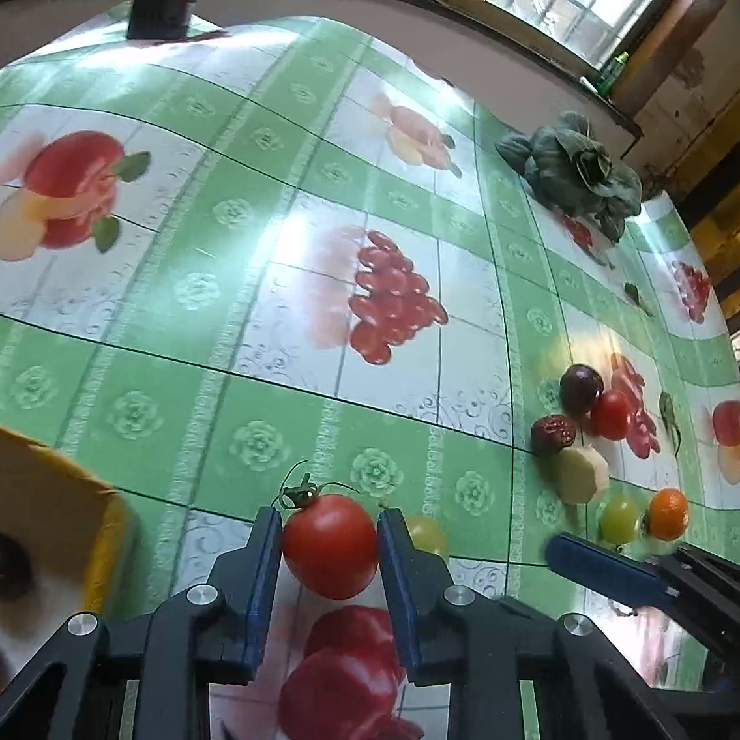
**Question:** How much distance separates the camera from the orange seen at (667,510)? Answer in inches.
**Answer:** 7.3

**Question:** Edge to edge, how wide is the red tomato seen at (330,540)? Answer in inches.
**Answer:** 1.2

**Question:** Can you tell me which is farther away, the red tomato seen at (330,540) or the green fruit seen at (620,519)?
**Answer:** green fruit

